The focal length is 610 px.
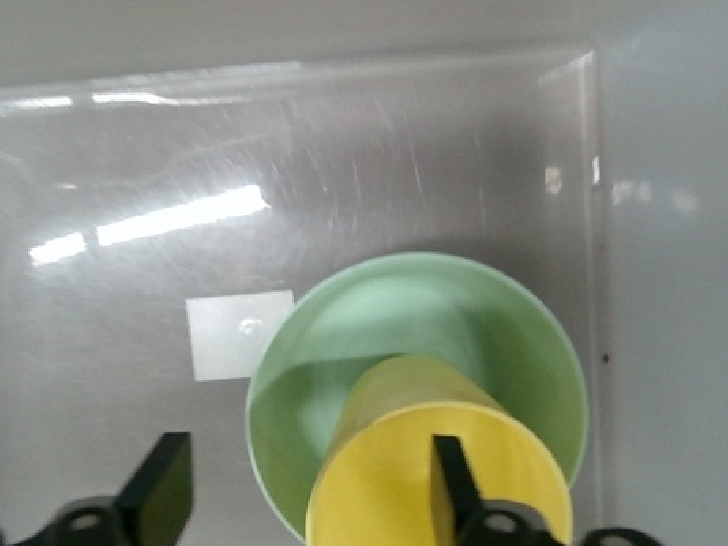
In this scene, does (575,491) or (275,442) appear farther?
(575,491)

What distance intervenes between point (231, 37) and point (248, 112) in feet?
0.11

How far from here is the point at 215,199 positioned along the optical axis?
0.25 meters

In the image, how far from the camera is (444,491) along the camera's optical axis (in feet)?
0.46

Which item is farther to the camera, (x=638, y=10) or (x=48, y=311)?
(x=48, y=311)

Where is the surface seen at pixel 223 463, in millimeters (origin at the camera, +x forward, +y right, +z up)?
(262, -60, -81)

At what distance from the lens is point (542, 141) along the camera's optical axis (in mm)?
250

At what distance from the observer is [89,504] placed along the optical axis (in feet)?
0.39

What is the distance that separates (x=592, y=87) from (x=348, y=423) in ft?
0.54

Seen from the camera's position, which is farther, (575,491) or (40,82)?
(575,491)

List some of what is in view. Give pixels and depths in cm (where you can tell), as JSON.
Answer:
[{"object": "yellow cup", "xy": [427, 518]}, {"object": "small white label", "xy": [236, 335], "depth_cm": 25.6}, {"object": "mint-green bowl", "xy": [390, 344], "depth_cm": 25.8}]

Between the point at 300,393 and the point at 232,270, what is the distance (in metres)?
0.06

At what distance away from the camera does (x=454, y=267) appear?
22.9cm

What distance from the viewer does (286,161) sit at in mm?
248

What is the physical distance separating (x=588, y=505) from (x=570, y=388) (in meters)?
0.07

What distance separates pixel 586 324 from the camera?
260mm

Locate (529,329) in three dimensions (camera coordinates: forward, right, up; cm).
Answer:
(23.4, 6.3, -2.1)

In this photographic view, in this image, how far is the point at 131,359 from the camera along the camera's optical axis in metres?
0.26
